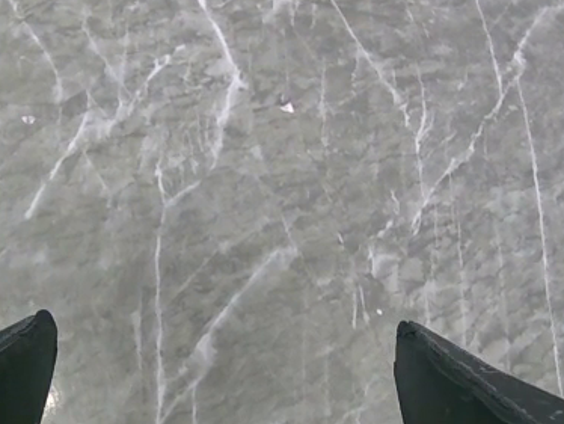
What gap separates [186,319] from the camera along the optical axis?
0.35 m

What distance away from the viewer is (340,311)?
0.38m

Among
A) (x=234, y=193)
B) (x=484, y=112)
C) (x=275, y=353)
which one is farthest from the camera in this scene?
(x=484, y=112)

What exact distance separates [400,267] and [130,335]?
0.19m

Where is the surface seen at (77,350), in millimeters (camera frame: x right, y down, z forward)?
(-115, 78, 319)

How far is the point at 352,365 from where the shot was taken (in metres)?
0.37

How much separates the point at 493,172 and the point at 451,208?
0.185 feet

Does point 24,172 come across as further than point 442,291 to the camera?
No

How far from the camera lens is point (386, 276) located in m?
0.40

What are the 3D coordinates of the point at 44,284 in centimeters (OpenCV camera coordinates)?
(-13.6, 4.1, 32.8)

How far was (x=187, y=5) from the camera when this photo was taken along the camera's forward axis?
442 millimetres

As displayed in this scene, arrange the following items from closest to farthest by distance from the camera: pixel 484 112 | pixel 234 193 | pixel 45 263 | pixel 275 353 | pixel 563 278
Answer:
pixel 45 263 < pixel 275 353 < pixel 234 193 < pixel 563 278 < pixel 484 112

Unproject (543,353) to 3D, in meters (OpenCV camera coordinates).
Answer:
(0.185, 0.101, 0.421)

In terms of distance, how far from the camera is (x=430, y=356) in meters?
0.12

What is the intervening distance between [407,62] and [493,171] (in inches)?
4.34

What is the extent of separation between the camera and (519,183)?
0.48 metres

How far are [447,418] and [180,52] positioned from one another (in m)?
0.36

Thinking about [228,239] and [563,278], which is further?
[563,278]

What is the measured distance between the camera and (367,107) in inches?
18.02

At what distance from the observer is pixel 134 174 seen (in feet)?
1.23

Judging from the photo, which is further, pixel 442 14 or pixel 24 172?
pixel 442 14

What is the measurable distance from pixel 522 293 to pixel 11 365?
1.296ft

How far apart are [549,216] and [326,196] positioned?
190 millimetres
